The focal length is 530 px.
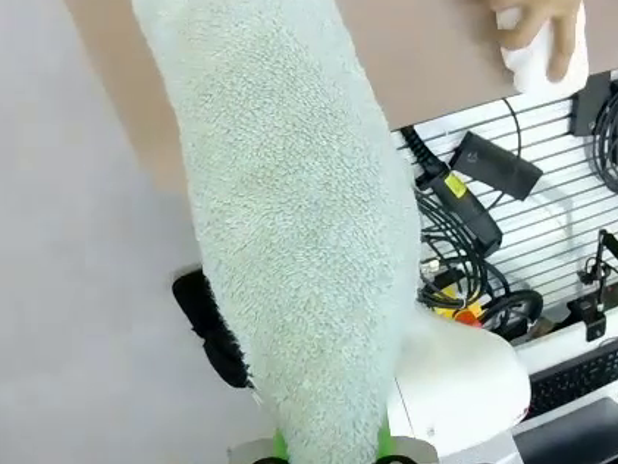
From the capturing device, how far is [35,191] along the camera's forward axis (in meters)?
1.462

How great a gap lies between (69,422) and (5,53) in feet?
5.128

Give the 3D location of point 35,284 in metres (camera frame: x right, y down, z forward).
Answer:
(-0.928, 0.164, 1.638)

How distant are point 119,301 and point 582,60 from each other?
5.317ft

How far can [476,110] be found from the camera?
0.722 metres

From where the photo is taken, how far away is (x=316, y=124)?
14.0 cm

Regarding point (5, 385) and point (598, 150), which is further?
point (5, 385)

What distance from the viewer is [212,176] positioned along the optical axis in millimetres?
142

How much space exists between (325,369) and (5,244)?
67.96 inches

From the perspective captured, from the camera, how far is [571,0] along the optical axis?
1.356ft

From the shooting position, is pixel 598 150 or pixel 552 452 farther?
pixel 552 452

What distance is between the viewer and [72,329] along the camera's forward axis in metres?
1.772

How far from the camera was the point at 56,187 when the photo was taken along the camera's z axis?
1.466 metres

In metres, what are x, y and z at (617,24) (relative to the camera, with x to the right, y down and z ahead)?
(0.355, -0.248, 0.513)

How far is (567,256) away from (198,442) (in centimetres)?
188.2

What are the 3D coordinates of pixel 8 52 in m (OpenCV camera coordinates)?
(-0.807, -0.497, 1.220)

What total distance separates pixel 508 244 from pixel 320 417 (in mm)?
813

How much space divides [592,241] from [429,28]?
59.9 cm

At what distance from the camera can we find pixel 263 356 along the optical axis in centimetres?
12.7

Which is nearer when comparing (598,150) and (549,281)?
(598,150)

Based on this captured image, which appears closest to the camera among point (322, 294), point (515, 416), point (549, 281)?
point (322, 294)

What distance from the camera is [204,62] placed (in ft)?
0.510

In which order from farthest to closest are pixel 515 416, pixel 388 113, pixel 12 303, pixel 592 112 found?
pixel 12 303, pixel 592 112, pixel 388 113, pixel 515 416
